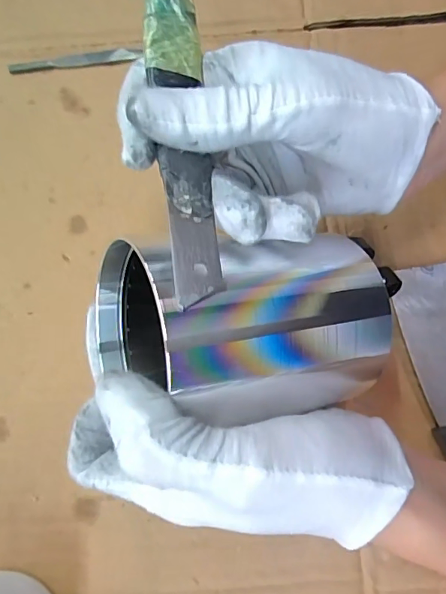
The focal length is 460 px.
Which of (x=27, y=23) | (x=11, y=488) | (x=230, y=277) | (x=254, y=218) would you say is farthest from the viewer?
(x=27, y=23)

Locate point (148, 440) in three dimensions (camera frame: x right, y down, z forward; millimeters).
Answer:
(-21, 41, 140)

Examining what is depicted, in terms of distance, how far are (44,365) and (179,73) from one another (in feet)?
0.63

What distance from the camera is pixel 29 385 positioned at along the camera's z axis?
293mm

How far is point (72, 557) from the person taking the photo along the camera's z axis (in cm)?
26.9

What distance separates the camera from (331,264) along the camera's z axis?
212 millimetres

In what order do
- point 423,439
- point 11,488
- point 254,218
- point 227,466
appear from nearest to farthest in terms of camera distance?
1. point 227,466
2. point 254,218
3. point 423,439
4. point 11,488

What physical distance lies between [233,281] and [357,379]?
0.255 feet

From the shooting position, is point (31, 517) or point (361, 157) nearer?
point (361, 157)

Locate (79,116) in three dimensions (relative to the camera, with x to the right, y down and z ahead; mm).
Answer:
(-94, -121, 317)

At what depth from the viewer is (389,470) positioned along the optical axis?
0.17 meters

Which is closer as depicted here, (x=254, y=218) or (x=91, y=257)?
(x=254, y=218)

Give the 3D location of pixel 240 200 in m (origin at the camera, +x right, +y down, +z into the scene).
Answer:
(0.007, -0.035, 0.168)

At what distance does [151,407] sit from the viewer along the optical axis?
0.15 meters

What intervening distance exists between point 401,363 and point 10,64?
1.053ft

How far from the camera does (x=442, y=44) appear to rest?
0.30m

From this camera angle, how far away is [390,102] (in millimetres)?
175

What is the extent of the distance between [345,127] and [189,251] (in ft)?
0.25

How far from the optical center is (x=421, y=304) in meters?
0.26

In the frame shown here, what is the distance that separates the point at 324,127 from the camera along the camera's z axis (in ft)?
0.55

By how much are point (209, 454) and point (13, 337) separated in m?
0.20

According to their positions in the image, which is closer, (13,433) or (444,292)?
(444,292)

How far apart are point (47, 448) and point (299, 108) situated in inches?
9.19
